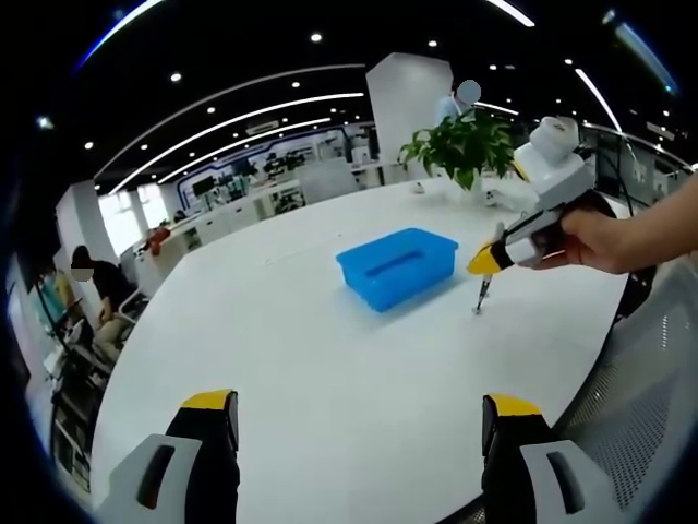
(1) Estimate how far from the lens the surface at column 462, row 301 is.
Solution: approximately 30.5 centimeters
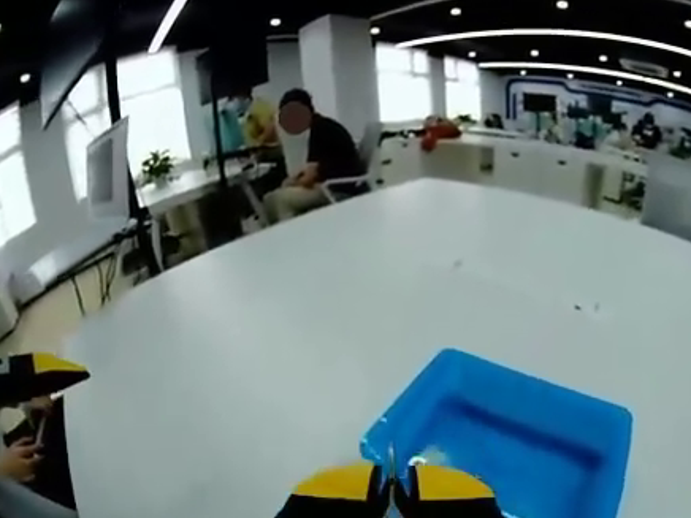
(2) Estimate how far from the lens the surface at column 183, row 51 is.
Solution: approximately 338.8 centimeters
